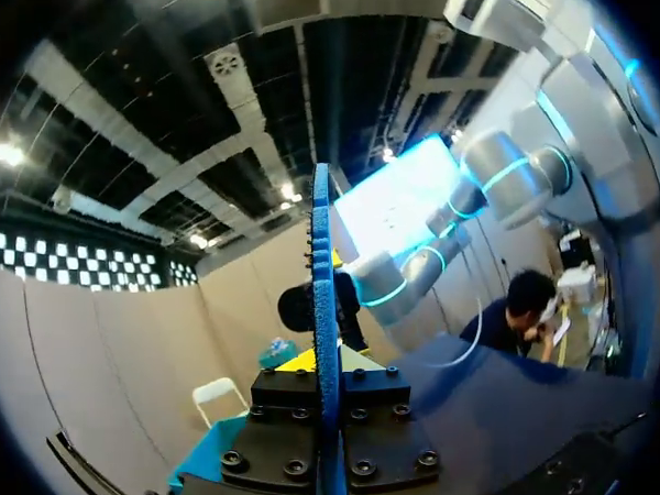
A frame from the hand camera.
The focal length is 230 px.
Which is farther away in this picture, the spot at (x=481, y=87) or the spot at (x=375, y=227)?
spot at (x=481, y=87)
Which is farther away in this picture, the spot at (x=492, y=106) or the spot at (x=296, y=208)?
spot at (x=296, y=208)
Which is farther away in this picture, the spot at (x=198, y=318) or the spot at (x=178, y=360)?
spot at (x=198, y=318)
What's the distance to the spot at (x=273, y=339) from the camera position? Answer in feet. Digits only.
7.6
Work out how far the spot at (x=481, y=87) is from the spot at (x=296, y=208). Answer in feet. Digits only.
20.4
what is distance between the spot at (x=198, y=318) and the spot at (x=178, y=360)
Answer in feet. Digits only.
2.1
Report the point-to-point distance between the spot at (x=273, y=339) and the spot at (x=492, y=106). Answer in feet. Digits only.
12.7
